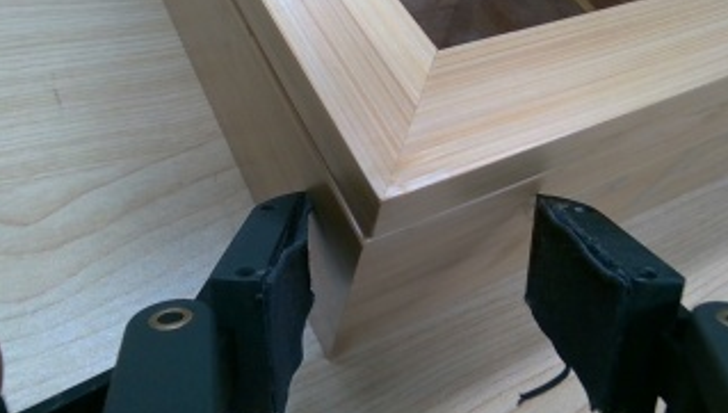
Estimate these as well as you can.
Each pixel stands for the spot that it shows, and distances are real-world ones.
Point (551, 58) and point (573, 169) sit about 2.2 centimetres from each other.
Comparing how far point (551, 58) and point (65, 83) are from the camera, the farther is point (65, 83).
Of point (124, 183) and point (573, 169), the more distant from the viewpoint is point (124, 183).
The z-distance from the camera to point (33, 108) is 17.2 centimetres.
